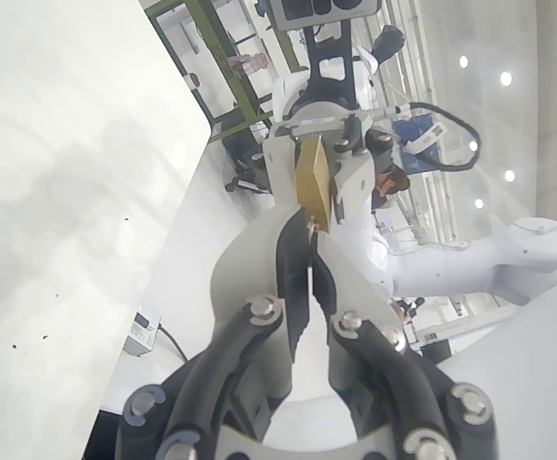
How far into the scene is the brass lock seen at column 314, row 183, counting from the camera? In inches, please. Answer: 5.4
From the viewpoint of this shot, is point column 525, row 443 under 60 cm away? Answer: yes
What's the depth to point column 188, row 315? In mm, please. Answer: 1447
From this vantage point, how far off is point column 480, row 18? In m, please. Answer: 3.852
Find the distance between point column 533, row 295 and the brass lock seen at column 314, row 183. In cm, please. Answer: 48.8
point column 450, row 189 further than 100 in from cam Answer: yes
